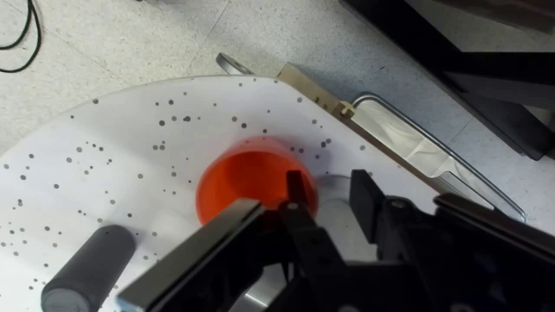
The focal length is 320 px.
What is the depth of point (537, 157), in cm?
77.6
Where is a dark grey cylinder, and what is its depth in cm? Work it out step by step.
Pixel: (76, 291)
Edges: (71, 257), (109, 292)
Size in pixels = √((109 − 71)² + (292 − 257)²) = 52 px
True size ≈ 2.6 cm
Distance from the camera = focal length × true size / size in pixels = 320 × 2.6 / 52 = 16.0 cm
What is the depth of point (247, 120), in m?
0.178
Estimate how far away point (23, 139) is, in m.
0.180
